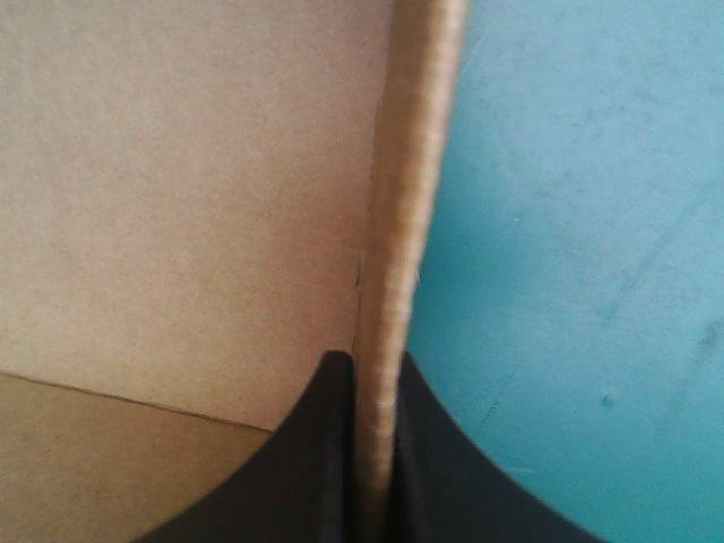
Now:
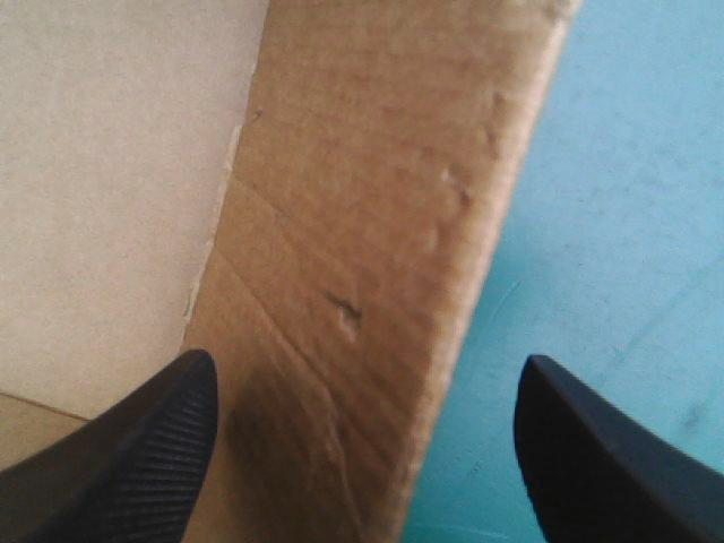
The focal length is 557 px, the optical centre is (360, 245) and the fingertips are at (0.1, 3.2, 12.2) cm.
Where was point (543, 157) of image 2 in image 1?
[532, 84]
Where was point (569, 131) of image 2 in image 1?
[555, 55]
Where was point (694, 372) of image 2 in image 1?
[709, 289]
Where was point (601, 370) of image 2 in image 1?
[612, 296]
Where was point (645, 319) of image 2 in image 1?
[653, 239]
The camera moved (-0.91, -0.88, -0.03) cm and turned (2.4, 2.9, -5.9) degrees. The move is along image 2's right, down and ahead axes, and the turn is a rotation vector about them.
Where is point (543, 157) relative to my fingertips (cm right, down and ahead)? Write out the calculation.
In image 1: (532, 84)
Lens distortion: small
Without the rotation = (532, 84) rotated by (-2.4, -2.9, 5.9) degrees = (514, 128)
Disparity in x = 514 - 543 = -29 px
Pixels from centre = 514 - 360 = 154 px
Depth = (focal length × move right - pixels from centre × move ahead) / disparity = (557 × (-0.91) - 154 × (-0.03)) / (-29) = (-506.87 - (-4.62)) / (-29) = -502.25 / (-29) = 17.3 cm
Right of the camera = (x - centre x) × depth / focal length = (543 - 360) × 17.3 / 557 = 5.7 cm
Down from the camera = (y - centre y) × depth / focal length = (157 - 245) × 17.3 / 557 = -2.7 cm
From the fingertips = (right, down, depth) - fingertips = (5.7, -2.7, 17.3) - (0.1, 3.2, 12.2) = (5.6, -5.9, 5.1) cm
Between the fingers? no
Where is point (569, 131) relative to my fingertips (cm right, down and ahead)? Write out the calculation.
In image 1: (555, 55)
Lens distortion: small
Without the rotation = (555, 55) rotated by (-2.4, -2.9, 5.9) degrees = (538, 102)
Disparity in x = 538 - 569 = -31 px
Pixels from centre = 538 - 360 = 178 px
Depth = (focal length × move right - pixels from centre × move ahead) / disparity = (557 × (-0.91) - 178 × (-0.03)) / (-31) = (-506.87 - (-5.34)) / (-31) = -501.53 / (-31) = 16.2 cm
Right of the camera = (x - centre x) × depth / focal length = (569 - 360) × 16.2 / 557 = 6.1 cm
Down from the camera = (y - centre y) × depth / focal length = (131 - 245) × 16.2 / 557 = -3.3 cm
From the fingertips = (right, down, depth) - fingertips = (6.1, -3.3, 16.2) - (0.1, 3.2, 12.2) = (6.0, -6.5, 4.0) cm
Between the fingers? no
